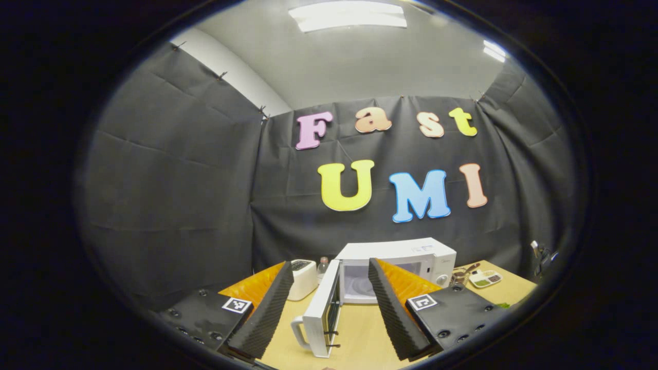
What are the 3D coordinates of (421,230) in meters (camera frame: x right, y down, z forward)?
(0.524, 0.276, 0.802)

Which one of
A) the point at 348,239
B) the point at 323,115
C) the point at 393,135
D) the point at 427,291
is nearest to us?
the point at 427,291

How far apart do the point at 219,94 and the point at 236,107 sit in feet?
0.72

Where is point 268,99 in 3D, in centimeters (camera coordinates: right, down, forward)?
(-96.9, -159.6, 215.2)

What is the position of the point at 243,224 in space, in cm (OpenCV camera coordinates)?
(-56.4, 27.7, 95.3)

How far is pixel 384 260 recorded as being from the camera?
0.48 m

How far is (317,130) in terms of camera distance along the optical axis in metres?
1.18

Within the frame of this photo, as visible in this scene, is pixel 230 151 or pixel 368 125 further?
pixel 368 125

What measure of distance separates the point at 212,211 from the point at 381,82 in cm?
280.8

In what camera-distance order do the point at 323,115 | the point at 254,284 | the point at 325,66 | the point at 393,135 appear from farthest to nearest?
the point at 325,66 → the point at 323,115 → the point at 393,135 → the point at 254,284

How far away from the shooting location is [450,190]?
803 millimetres

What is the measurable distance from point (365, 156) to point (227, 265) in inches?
45.59

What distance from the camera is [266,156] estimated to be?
117.3 centimetres

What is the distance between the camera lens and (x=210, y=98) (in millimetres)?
752

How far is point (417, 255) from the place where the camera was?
45.3 centimetres

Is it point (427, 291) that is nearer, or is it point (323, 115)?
point (427, 291)

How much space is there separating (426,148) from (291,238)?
1087 mm

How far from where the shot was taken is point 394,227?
846 millimetres

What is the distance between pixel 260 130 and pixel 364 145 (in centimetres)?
91.5

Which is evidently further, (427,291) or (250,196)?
(250,196)

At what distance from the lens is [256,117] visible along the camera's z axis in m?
1.25

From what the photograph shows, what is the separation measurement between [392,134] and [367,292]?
1.04 metres

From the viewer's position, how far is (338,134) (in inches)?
44.05
